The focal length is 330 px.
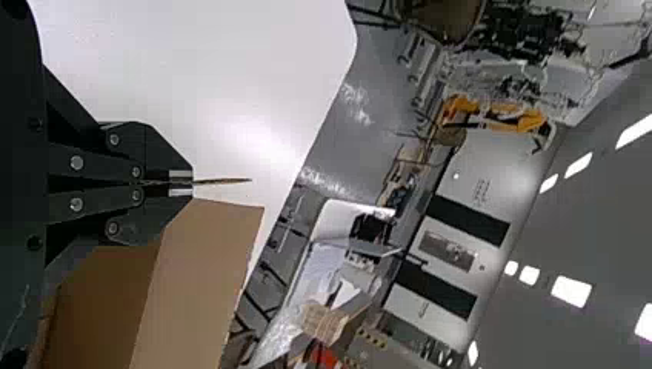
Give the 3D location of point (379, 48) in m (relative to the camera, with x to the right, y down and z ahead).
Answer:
(0.446, -1.145, 2.812)

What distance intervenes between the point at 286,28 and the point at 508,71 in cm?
473.2

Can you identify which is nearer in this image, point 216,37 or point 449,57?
point 216,37

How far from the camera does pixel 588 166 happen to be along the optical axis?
5.972 metres

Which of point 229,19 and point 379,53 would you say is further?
point 379,53

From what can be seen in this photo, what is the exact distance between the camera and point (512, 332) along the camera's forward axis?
5.917m

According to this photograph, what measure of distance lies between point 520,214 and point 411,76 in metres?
6.916

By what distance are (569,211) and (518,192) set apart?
3.084m

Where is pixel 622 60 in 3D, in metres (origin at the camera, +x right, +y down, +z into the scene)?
(2.131, -0.885, 2.380)

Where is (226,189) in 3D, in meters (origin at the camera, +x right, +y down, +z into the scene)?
(-0.139, 0.009, 0.466)

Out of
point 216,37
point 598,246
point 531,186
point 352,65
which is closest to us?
point 216,37

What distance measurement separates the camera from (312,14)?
0.471 m

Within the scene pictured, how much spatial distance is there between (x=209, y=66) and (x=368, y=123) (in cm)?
301.5

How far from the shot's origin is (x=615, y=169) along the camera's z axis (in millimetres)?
4761

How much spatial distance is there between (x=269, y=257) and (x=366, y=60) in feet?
5.688

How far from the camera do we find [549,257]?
5.817 metres

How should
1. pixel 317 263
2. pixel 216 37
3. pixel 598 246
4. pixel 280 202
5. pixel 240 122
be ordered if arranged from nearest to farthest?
1. pixel 216 37
2. pixel 240 122
3. pixel 280 202
4. pixel 317 263
5. pixel 598 246

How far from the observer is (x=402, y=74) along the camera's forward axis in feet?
11.543

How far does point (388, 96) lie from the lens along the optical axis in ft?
11.266

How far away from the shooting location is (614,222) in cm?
410.7

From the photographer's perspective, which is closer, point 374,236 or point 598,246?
point 374,236

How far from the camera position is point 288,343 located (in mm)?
1257

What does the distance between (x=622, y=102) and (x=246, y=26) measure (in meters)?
7.463
